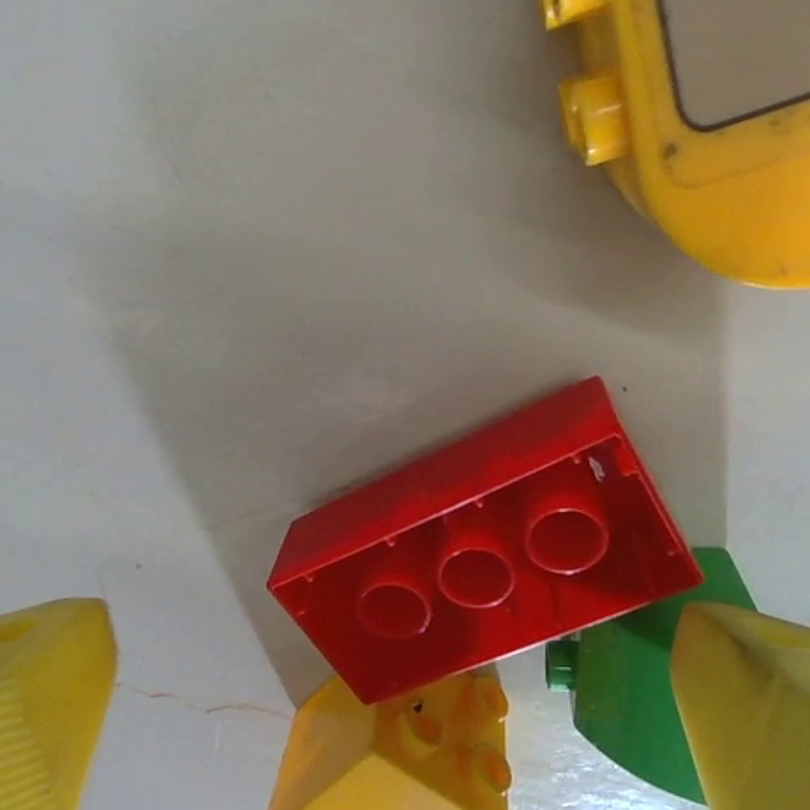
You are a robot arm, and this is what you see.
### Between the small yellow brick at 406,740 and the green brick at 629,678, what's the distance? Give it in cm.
Roughly 4.0 cm.

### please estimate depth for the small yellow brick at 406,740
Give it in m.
0.123 m from the camera.

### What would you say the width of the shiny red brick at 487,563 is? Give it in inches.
Somewhere near 1.4 in.

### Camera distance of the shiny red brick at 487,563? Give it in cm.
About 11.5 cm.

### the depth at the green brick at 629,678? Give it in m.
It's about 0.117 m away.

